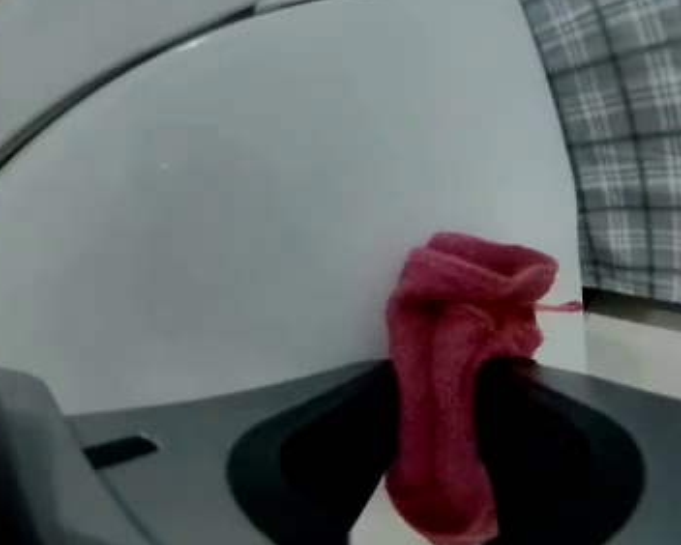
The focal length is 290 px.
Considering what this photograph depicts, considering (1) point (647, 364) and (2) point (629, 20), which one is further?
(1) point (647, 364)

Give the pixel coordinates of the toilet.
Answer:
(242, 172)

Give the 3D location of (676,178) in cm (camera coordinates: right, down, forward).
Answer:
(30.2, -7.4, 14.3)

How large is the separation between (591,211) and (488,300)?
29.5 centimetres

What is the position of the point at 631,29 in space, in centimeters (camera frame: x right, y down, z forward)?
(22.2, -19.4, 10.4)

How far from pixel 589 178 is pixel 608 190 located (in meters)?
0.026

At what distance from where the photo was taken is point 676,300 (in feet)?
0.646

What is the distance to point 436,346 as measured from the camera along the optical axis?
3.84 inches

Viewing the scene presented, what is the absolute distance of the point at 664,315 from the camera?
0.239 m

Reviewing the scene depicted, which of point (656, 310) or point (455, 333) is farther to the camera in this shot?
point (656, 310)

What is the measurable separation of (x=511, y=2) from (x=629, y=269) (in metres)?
0.326

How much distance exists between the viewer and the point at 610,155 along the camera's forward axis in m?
0.194

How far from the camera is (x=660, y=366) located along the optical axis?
0.215 meters

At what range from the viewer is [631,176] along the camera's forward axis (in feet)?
0.608

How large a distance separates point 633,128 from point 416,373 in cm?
29.5

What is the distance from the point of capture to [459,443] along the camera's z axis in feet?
0.304

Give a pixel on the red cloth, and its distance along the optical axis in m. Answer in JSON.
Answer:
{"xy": [455, 358], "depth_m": 0.092}

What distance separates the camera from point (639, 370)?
0.234 m

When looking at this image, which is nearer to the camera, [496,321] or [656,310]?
[496,321]
